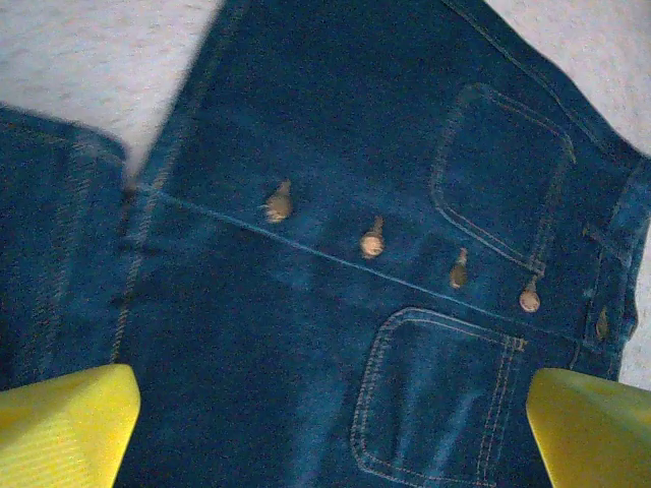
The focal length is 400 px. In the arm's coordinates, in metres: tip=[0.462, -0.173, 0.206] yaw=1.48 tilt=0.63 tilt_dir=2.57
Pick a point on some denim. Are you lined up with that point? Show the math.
Denim: pixel (297, 361)
Going straight down, the gripper lands at: (246, 315)
Error right in the image ≈ 0.035 m
Error up in the image ≈ -0.032 m
Image right, in the arm's axes = (cos(yaw), sin(yaw)) = (cos(1.48), sin(1.48)) = (0.091, 0.996)
Image up, in the arm's axes = (-sin(yaw), cos(yaw)) = (-0.996, 0.091)
Move = error right × image right + error up × image up = 0.035 × (0.091, 0.996) + (-0.032) × (-0.996, 0.091) = (0.035, 0.032) m
Target = tip + move = (0.462, -0.173) + (0.035, 0.032) = (0.497, -0.141) m
Distance to move = √(0.035² + 0.032²) = 0.047 m
Lined up (within 0.02 m)? 0.047 ≥ 0.02, so no
